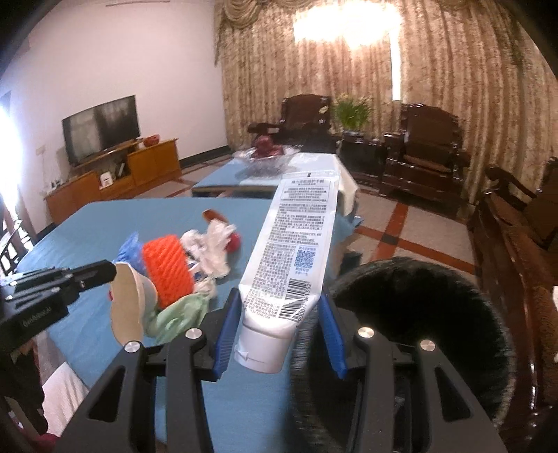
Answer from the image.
Operator: Is pixel 172,140 nearer the camera than pixel 309,304, or is it the reverse?
Robot: Of pixel 172,140 and pixel 309,304, the lower depth value goes to pixel 309,304.
Operator: Need depth of pixel 287,57 from the camera. Answer in inches.
Robot: Measured from the camera, pixel 287,57 is 91.7 inches away.
Operator: Give me the depth of pixel 342,288. Answer in inches.
Robot: The estimated depth of pixel 342,288 from the camera is 11.1 inches.
Operator: Quick one: depth of pixel 379,325? Answer in inches.
Robot: In camera coordinates, pixel 379,325 has a depth of 14.0 inches.
Operator: At what distance from the camera does pixel 135,85 appear? Answer in inches.
Robot: From the viewpoint of this photo, pixel 135,85 is 78.9 inches away.
Operator: What is the depth value of pixel 348,206? Answer in inches.
Robot: The estimated depth of pixel 348,206 from the camera is 44.0 inches.
